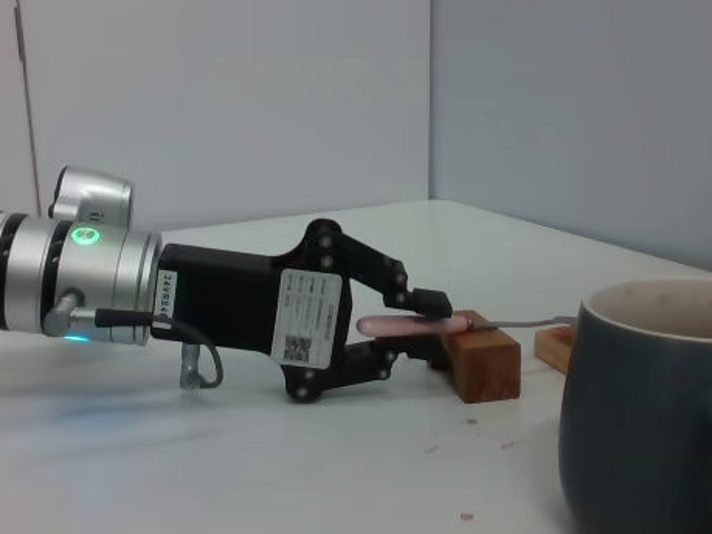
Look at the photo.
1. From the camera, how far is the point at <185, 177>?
It's about 88.9cm away.
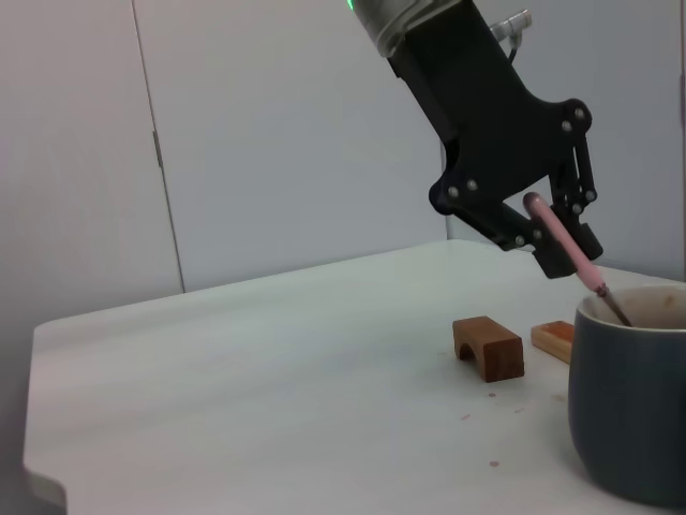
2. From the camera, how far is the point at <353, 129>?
It's about 90.9cm away.
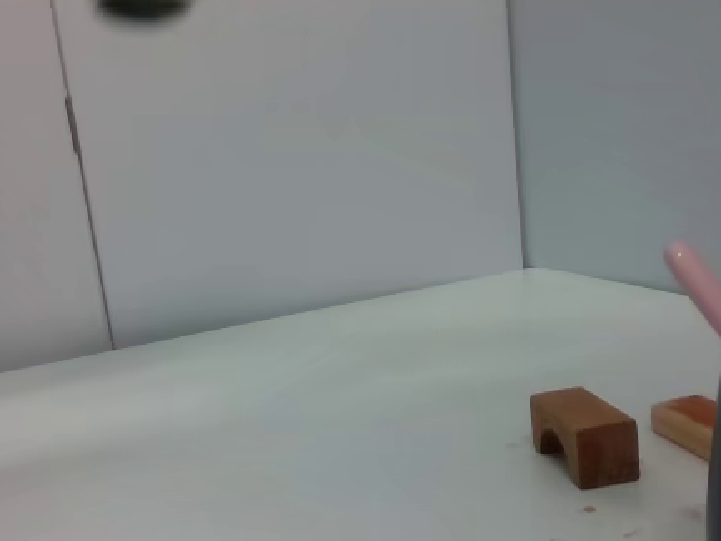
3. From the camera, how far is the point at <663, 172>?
It's about 81.2cm away.
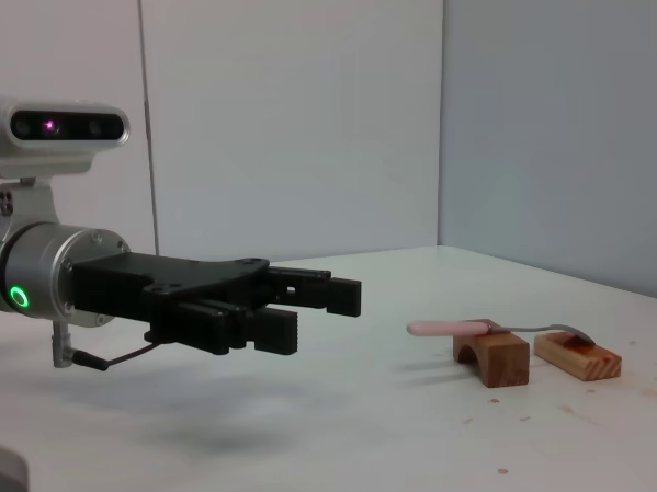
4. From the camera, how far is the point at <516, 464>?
It's about 34.4cm away.
